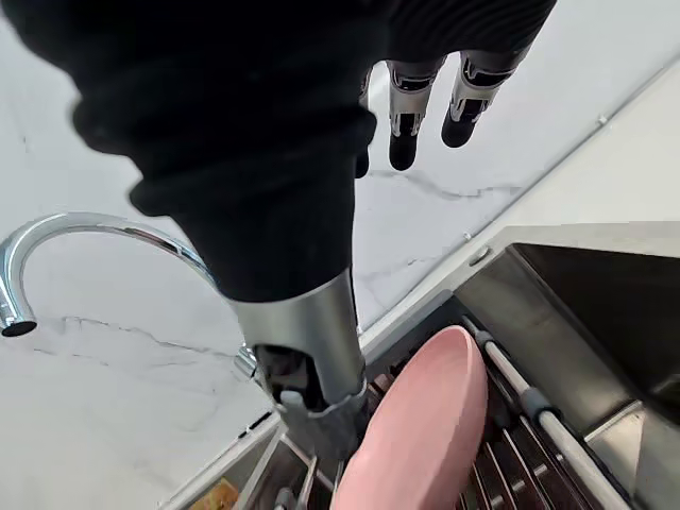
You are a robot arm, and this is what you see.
Seen from the camera, pixel [298, 156] lies at a depth of 1.8 inches.
The distance from the camera to pixel [125, 377] comes out to 19.6 inches.
Measured from the camera, pixel [315, 49] is 1.5 inches away.
Between pixel [335, 413] and pixel [169, 179], the object deeper in the scene is pixel [335, 413].
Pixel [114, 401] is at a depth of 19.9 inches.
Pixel [95, 316] has a depth from the camera of 18.2 inches.
